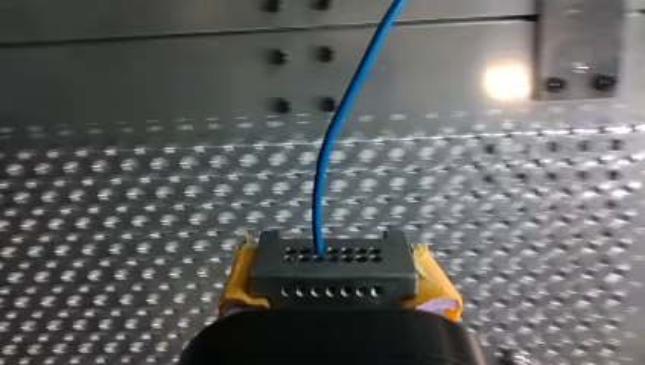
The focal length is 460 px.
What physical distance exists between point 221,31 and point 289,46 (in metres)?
0.043

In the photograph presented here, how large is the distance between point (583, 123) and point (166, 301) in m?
0.311

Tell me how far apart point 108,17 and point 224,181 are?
123 millimetres

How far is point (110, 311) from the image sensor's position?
1.118 ft

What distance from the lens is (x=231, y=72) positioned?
292 millimetres

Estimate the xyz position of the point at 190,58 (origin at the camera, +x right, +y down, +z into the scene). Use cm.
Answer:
(-8.4, -8.7, 29.1)

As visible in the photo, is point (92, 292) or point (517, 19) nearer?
point (517, 19)

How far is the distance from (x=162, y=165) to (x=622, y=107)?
30.1 cm

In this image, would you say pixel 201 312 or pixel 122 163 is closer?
pixel 122 163

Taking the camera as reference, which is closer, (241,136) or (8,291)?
(241,136)

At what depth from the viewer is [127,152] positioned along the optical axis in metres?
0.308

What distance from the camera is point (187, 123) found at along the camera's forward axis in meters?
0.302

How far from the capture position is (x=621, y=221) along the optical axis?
1.021 feet

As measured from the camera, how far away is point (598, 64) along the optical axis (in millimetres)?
281

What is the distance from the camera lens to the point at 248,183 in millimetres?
312

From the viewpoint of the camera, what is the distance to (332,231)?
1.045 feet

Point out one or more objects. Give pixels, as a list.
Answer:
- cable (326, 145)

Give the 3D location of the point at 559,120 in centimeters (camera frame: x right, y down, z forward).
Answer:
(15.0, -4.8, 29.4)
